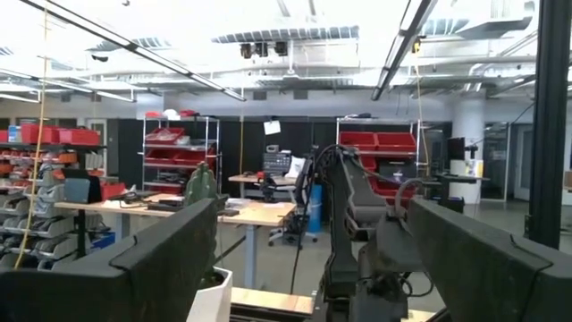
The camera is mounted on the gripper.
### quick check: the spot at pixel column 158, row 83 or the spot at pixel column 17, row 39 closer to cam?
The spot at pixel column 17, row 39.

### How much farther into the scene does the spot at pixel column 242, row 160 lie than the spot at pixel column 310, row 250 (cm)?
114 centimeters.

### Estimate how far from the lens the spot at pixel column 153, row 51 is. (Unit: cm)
396 centimeters.

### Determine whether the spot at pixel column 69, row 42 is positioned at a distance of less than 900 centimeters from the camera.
Yes.

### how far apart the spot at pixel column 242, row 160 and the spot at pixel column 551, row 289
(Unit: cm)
465 centimeters.

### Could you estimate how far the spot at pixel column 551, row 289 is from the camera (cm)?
6 centimeters.

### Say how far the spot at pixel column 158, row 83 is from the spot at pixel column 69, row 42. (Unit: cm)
131 centimeters.

